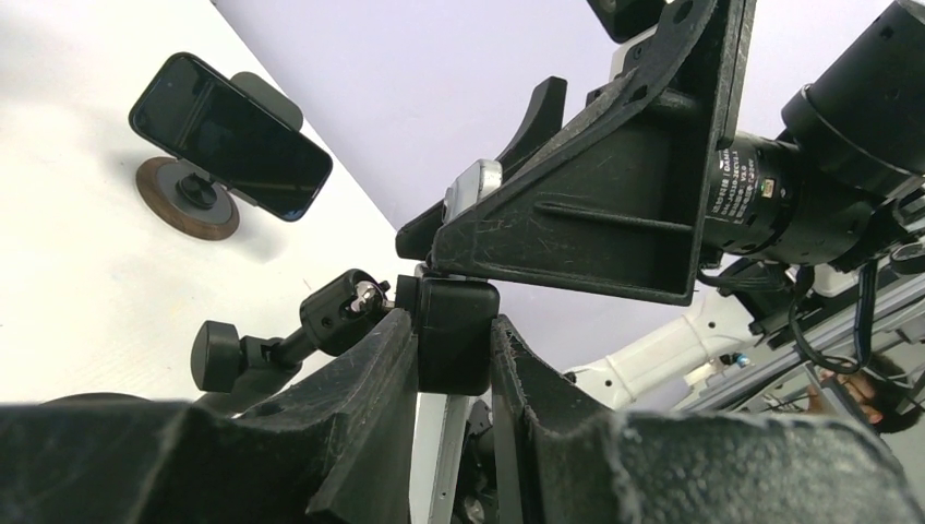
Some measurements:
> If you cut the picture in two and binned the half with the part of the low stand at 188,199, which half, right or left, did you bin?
left
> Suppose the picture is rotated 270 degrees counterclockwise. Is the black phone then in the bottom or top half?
top
